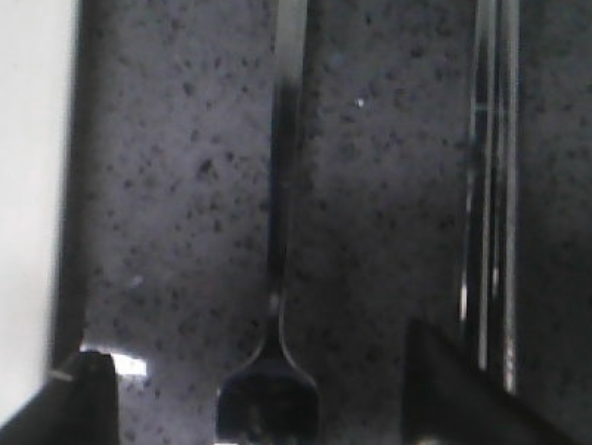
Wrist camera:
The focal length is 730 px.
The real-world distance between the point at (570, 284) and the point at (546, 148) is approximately 1.3 inches.
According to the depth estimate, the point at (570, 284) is 7.2 inches from the camera.
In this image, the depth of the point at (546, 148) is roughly 7.1 inches.
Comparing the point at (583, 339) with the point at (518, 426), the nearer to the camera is the point at (518, 426).
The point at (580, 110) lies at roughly 7.1 inches from the camera.
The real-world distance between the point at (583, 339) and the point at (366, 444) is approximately 2.3 inches.
